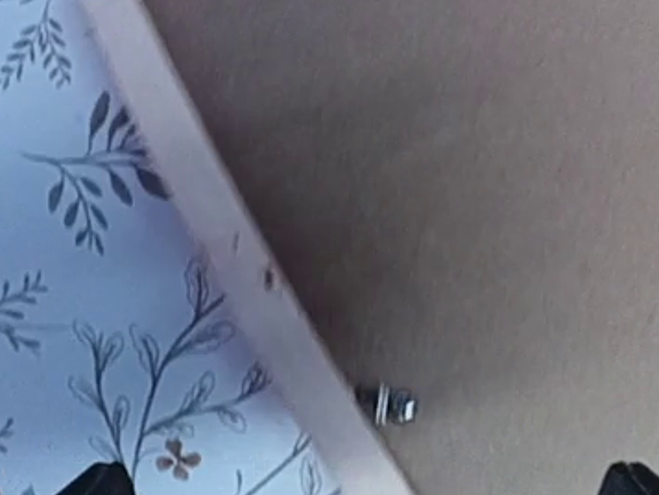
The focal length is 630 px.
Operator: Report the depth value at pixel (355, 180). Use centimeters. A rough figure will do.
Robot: 18 cm
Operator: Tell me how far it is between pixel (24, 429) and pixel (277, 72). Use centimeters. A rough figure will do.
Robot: 13 cm
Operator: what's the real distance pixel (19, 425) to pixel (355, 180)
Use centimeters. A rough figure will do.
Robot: 12 cm
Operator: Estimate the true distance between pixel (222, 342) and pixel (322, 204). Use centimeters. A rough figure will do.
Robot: 5 cm
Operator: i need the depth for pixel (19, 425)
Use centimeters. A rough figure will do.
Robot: 17 cm
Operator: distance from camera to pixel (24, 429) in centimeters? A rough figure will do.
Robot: 17 cm
